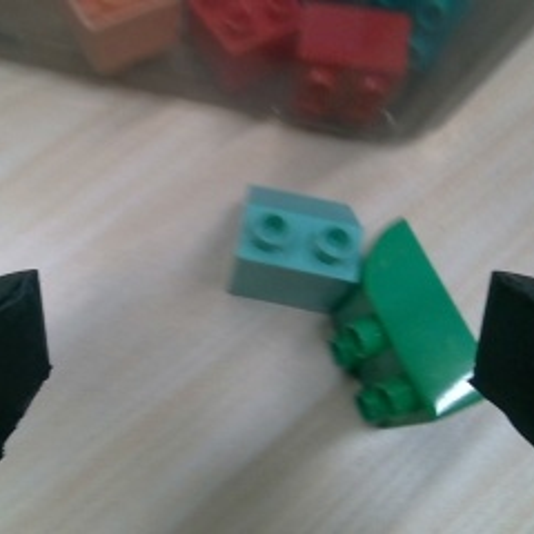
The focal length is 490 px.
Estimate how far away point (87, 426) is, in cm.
13.4
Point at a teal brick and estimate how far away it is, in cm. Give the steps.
Position in the image: (299, 248)
Endpoints: (238, 238), (360, 263)
Apparent size = √((360 - 238)² + (263 - 238)²) = 125 px
Real size ≈ 3.2 cm
Depth = focal length · real size / apparent size = 490 · 3.2 / 125 = 12.5 cm
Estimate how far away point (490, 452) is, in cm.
13.6
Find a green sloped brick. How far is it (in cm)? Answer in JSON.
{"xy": [403, 328], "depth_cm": 11.6}
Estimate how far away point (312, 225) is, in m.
0.13
